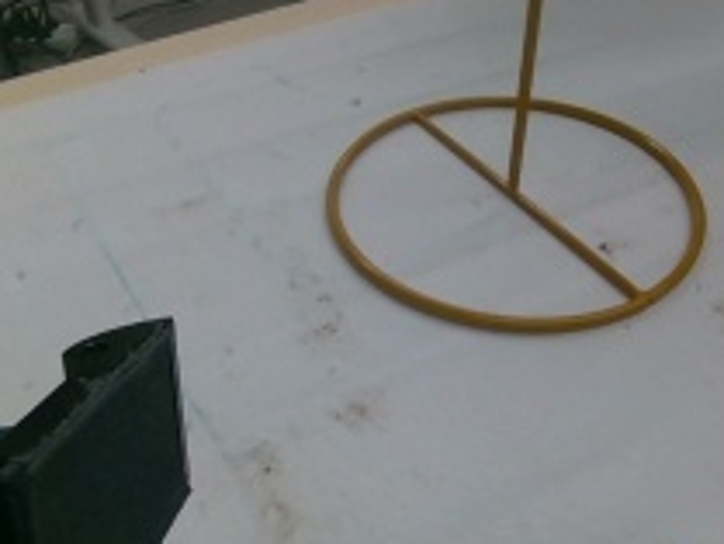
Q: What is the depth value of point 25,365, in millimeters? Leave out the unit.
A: 271
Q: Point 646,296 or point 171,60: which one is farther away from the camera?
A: point 171,60
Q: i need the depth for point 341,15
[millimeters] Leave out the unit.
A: 476
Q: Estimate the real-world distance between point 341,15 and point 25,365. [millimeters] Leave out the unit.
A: 300
